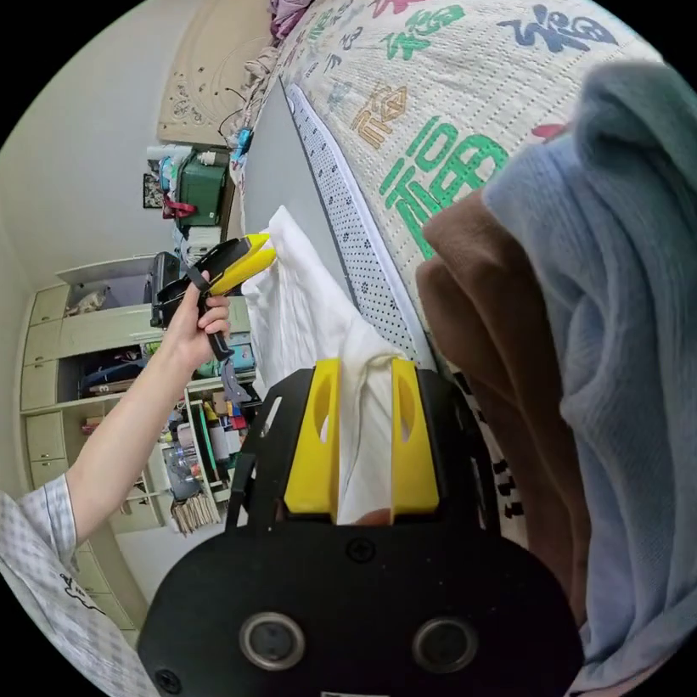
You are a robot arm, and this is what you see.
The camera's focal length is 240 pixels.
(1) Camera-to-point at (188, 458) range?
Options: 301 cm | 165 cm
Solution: 165 cm
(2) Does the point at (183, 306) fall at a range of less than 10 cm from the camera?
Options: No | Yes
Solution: No
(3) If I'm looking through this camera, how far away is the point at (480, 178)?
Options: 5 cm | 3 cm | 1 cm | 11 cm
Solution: 11 cm
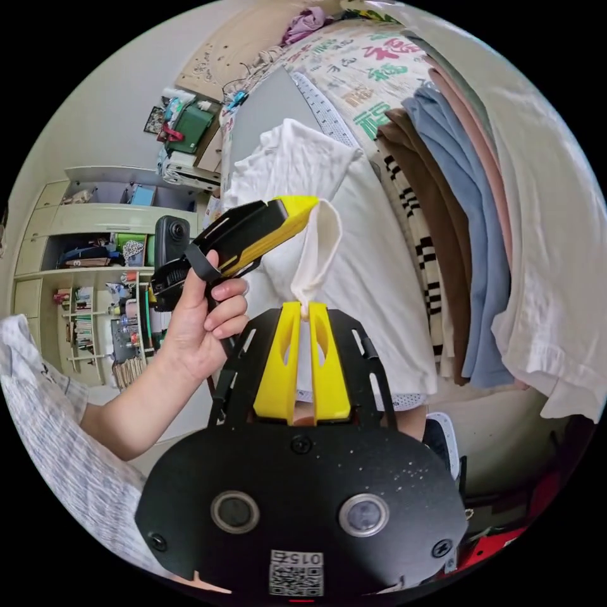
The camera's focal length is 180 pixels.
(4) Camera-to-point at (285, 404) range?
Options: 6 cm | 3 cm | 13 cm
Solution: 6 cm
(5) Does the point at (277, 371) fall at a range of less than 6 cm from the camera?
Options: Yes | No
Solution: No
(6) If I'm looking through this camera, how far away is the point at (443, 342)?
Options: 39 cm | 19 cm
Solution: 19 cm
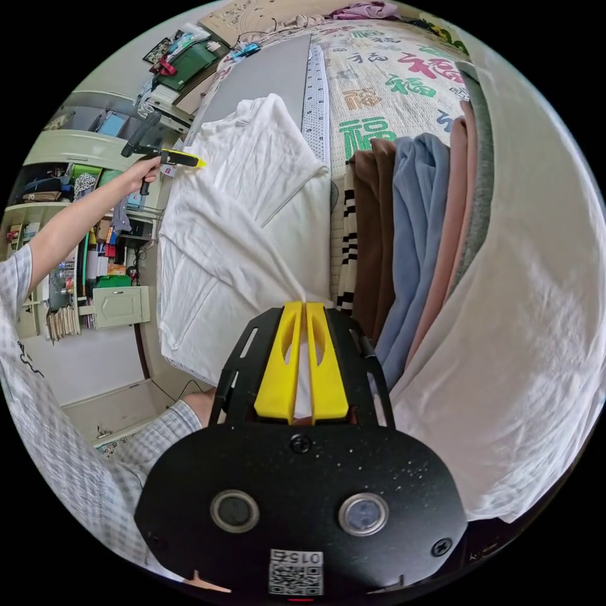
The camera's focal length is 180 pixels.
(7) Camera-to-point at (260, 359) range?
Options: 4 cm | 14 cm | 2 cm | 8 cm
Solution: 8 cm
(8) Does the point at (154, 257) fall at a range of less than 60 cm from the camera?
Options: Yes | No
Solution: No
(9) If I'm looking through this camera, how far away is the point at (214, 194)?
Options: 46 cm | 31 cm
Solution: 31 cm
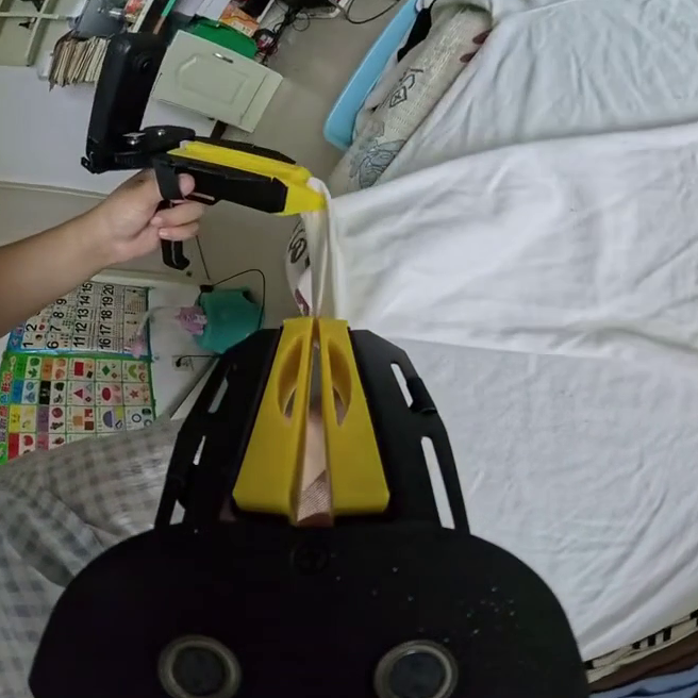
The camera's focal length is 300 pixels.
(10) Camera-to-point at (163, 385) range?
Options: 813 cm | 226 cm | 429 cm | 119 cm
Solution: 119 cm
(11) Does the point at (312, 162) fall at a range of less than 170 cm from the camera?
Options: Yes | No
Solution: Yes
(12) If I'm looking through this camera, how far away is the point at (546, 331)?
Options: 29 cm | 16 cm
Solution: 16 cm
